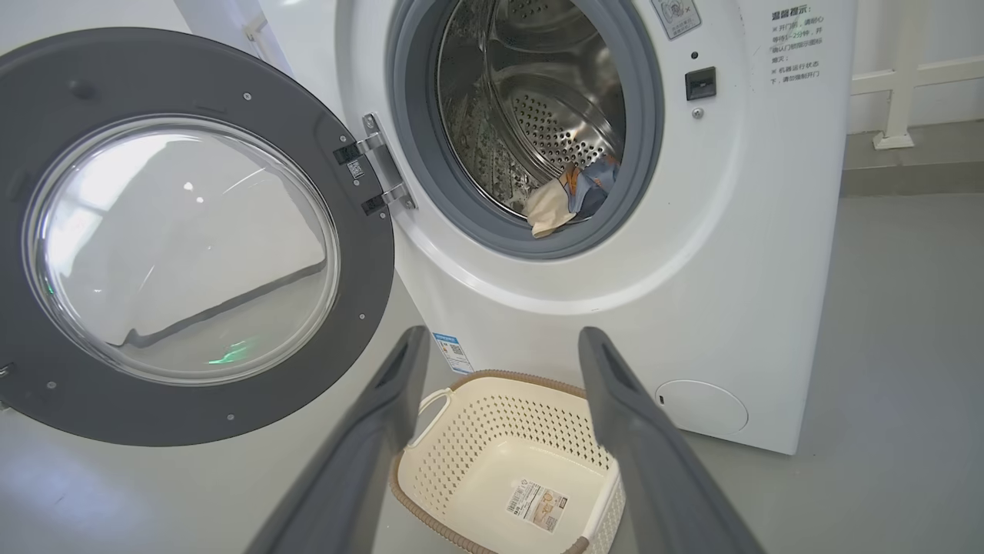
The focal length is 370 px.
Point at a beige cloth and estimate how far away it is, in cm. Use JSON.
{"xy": [544, 212], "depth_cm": 51.2}
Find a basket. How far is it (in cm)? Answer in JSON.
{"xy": [503, 475], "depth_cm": 54.3}
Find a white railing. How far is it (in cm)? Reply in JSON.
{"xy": [896, 85], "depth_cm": 70.6}
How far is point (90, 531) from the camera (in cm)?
70.9
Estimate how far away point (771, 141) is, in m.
0.260
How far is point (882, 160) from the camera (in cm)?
74.1
